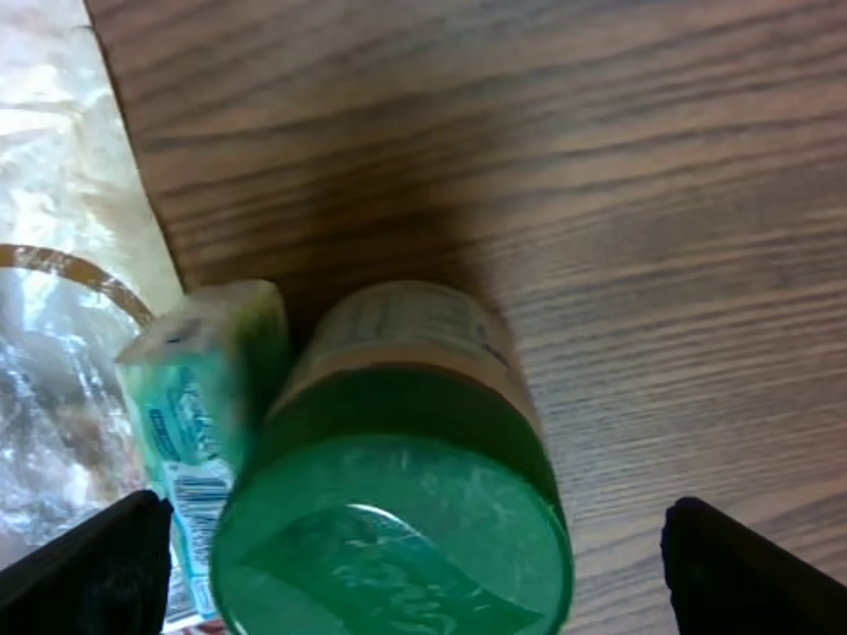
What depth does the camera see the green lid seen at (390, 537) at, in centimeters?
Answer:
9
